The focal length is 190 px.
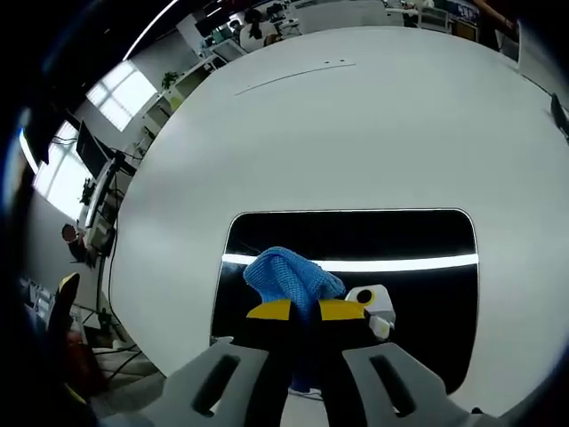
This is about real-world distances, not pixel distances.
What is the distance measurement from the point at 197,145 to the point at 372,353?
391 millimetres

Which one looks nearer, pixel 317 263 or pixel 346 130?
pixel 317 263

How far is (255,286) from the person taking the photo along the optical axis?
0.121m

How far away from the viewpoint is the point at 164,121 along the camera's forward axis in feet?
11.006

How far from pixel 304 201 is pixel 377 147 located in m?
0.098

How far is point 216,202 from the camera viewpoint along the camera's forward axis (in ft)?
0.721

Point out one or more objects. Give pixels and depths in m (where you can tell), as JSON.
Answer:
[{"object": "mirror", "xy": [400, 240]}, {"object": "table", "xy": [356, 125], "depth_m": 0.195}, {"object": "blue cloth", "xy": [289, 274], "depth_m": 0.107}]

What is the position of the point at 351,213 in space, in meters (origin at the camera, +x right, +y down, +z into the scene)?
(0.048, -0.003, 0.151)

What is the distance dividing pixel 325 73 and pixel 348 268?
0.350 m

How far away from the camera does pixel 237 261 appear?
6.66 inches

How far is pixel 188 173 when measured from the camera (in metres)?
0.277

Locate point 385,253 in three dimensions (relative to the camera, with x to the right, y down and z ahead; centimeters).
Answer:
(6.9, 2.8, 12.7)

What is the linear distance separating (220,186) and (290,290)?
0.179 metres

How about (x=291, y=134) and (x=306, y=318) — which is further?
(x=291, y=134)

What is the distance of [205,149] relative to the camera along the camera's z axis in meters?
0.291

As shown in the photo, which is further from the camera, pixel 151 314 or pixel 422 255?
pixel 151 314

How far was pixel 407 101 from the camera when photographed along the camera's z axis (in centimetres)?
18.7

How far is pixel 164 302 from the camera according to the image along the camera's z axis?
7.39 inches
